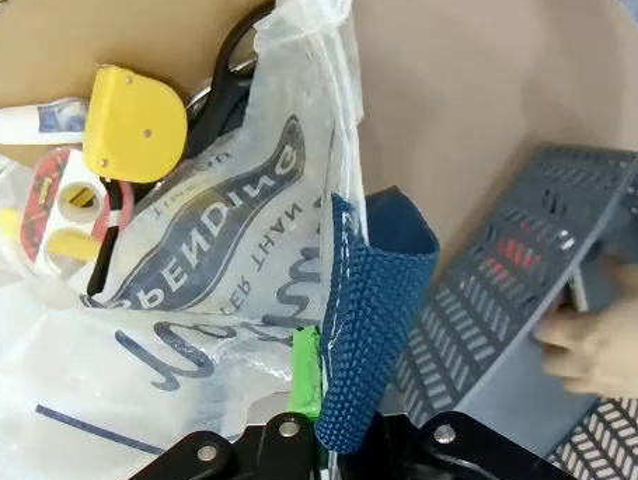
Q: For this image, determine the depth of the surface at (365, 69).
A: 12.3 inches.
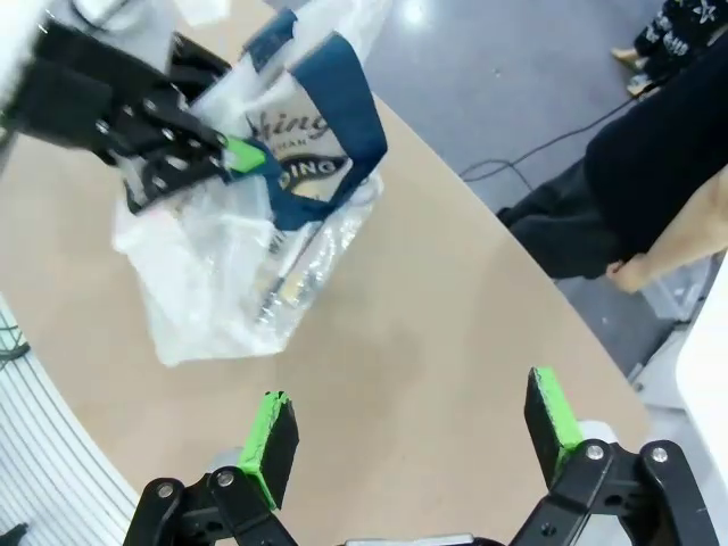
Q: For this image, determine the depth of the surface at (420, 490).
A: 18.5 inches.
